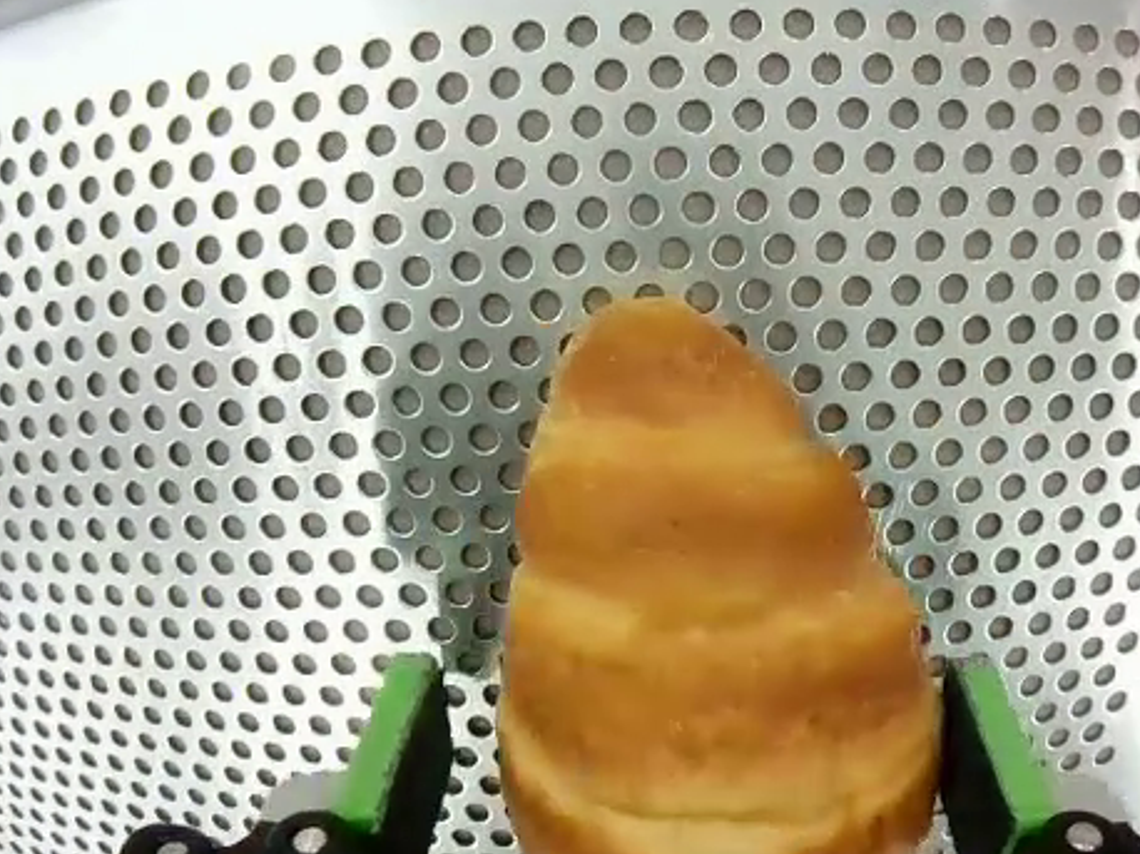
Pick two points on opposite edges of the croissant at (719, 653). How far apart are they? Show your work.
Actual size: about 5.8 cm
Edge pixels: (507, 637), (922, 669)
Size in pixels = sqrt((922 - 507)^2 + (669 - 637)^2) = 416 px
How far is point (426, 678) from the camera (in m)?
0.121
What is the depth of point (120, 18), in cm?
12.1
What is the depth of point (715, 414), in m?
0.116
